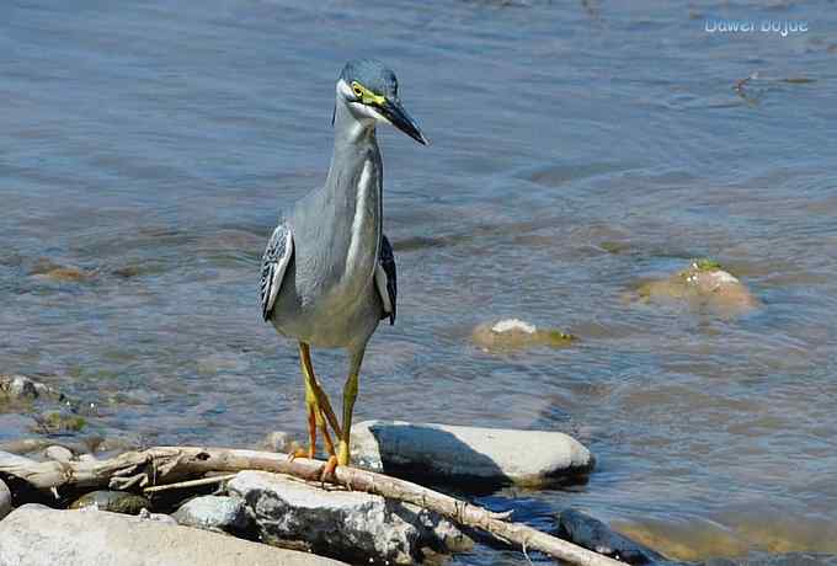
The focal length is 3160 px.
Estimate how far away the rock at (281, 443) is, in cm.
1340.6
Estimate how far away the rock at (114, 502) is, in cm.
1150.8
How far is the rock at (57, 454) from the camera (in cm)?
1237.5
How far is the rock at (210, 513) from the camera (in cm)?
1132.0
